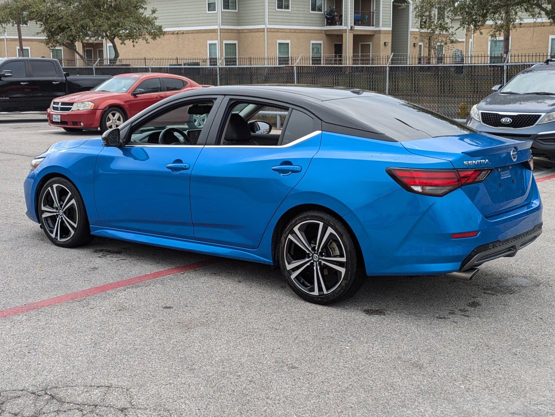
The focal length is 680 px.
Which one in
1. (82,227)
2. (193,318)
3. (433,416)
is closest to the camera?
(433,416)

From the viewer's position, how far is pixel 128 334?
173 inches

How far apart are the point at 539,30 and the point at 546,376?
38.2 metres

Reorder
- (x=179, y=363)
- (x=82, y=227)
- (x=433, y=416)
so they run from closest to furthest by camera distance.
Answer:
(x=433, y=416), (x=179, y=363), (x=82, y=227)

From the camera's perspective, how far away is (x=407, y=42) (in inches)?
2052

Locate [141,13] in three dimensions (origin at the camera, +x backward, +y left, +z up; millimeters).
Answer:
(-41250, 8253, 11786)

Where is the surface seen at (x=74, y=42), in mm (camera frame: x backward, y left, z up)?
(-42031, 12502, 10231)

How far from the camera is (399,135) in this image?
15.8 feet

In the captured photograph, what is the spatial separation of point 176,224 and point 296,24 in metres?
41.1

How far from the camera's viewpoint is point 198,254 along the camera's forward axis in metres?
6.45

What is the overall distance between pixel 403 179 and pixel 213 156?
165 cm

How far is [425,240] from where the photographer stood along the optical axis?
443 cm

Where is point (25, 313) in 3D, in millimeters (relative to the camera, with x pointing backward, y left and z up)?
(-4773, 1765, -734)

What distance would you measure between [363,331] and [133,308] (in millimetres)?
1654

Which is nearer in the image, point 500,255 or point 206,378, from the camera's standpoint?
point 206,378

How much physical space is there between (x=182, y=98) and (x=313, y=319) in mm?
2199

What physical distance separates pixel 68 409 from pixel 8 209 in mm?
5635

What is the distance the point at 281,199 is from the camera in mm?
4938

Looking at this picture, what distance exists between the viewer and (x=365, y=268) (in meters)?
4.69

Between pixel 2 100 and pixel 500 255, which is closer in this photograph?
pixel 500 255

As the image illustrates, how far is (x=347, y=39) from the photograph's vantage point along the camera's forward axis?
151 ft

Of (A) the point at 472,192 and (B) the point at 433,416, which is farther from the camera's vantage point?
(A) the point at 472,192

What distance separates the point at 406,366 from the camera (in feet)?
12.8
